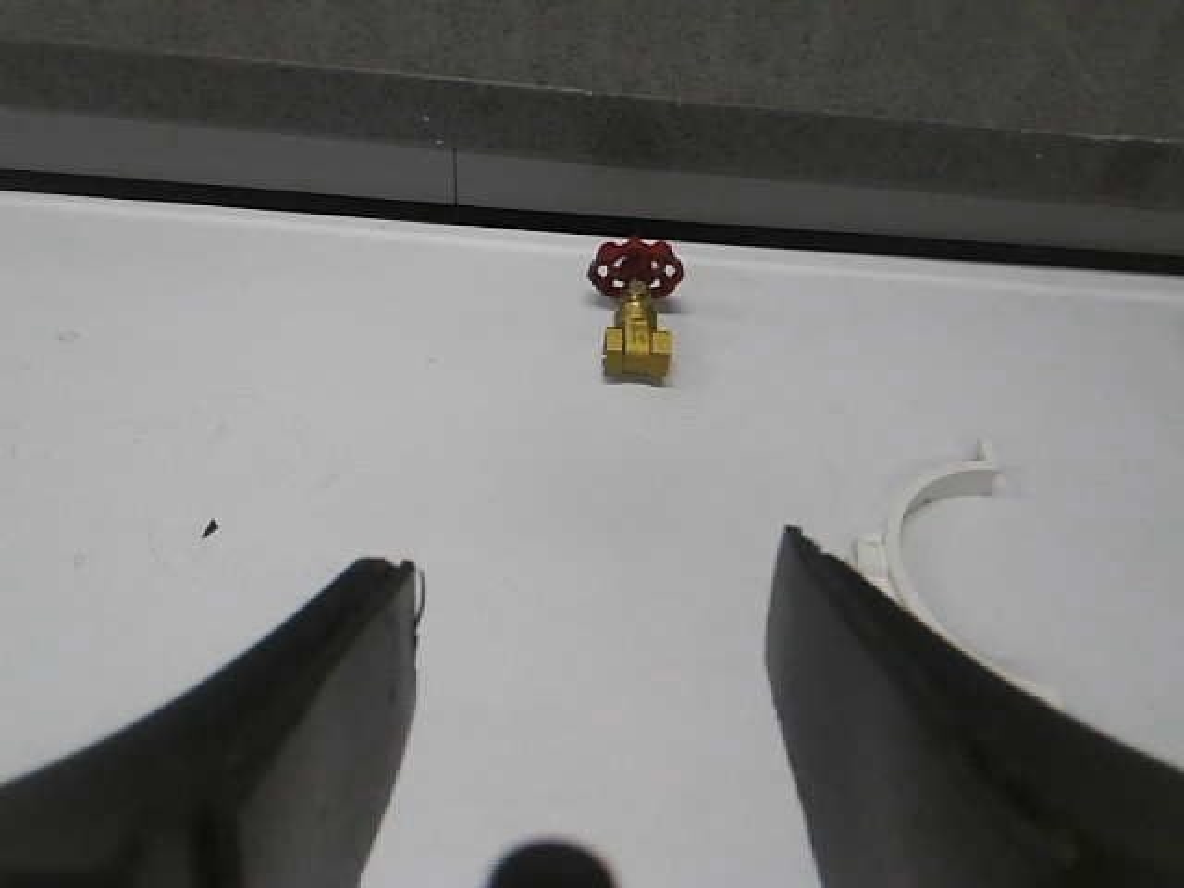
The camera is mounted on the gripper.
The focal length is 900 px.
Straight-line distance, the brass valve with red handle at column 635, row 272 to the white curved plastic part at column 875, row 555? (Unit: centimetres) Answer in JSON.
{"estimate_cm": 19.4}
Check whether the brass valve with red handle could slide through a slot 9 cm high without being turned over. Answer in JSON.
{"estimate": true}
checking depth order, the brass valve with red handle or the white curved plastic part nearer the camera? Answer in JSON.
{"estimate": "white curved plastic part"}
